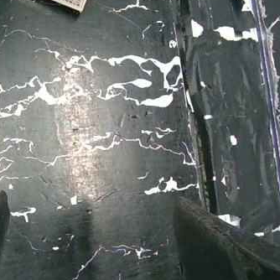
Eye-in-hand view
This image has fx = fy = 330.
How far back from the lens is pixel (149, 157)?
24.5 cm

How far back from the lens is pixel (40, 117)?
21.9 cm

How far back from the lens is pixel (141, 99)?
25.0 cm

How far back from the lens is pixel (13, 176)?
20.6 cm

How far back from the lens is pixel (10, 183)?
20.4 cm

